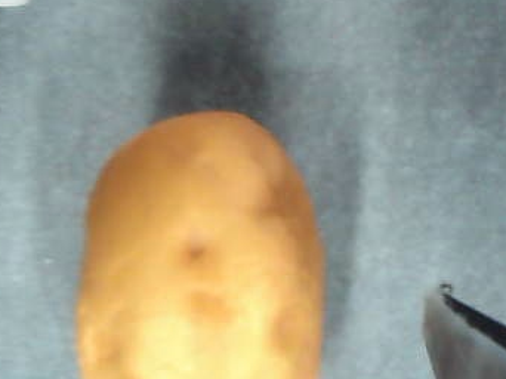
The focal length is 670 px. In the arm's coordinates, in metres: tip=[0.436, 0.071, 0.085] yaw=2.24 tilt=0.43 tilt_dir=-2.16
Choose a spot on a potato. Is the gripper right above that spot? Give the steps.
Potato: pixel (204, 292)
Going straight down, the gripper lands at: (210, 297)
Gap right in the image ≈ -0.002 m
Gap up in the image ≈ 0.001 m
Image right, in the arm's axes = (cos(yaw), sin(yaw)) = (cos(2.24), sin(2.24)) = (-0.620, 0.784)
Image up, in the arm's axes = (-sin(yaw), cos(yaw)) = (-0.784, -0.620)
Move = gap right · image right + gap up · image up = -0.002 · (-0.620, 0.784) + 0.001 · (-0.784, -0.620) = (0.000, -0.002) m
Target = tip + move = (0.436, 0.071) + (0.000, -0.002) = (0.436, 0.069) m
Distance to move = √(0.000² + (-0.002)²) = 0.002 m
Lined up (within 0.02 m)? 0.002 < 0.02, so yes
